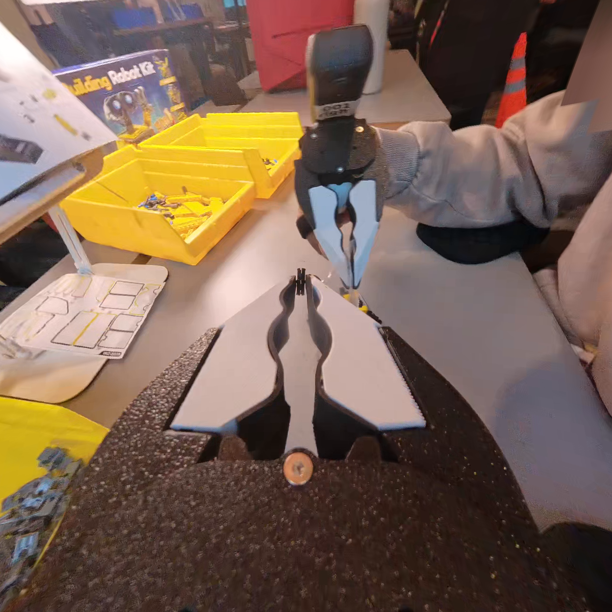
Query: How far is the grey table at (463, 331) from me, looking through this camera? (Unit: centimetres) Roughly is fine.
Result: 30cm
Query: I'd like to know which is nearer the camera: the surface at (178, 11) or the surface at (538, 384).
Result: the surface at (538, 384)
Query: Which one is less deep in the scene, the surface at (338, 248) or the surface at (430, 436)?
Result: the surface at (430, 436)
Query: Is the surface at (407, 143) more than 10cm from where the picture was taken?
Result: yes
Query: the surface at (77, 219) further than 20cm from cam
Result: yes
